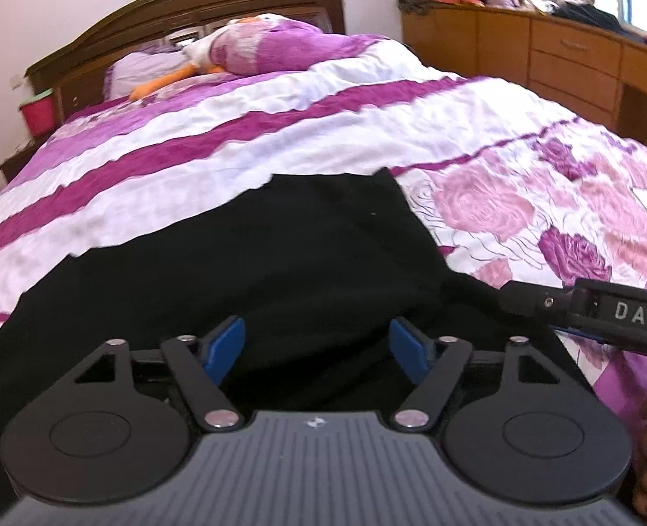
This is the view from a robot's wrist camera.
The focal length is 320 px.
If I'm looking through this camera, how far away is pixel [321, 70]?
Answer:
0.656 meters
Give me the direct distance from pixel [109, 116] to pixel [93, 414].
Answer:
1.461 meters
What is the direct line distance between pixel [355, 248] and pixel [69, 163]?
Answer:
0.822 meters
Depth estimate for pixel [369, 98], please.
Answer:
0.533 meters
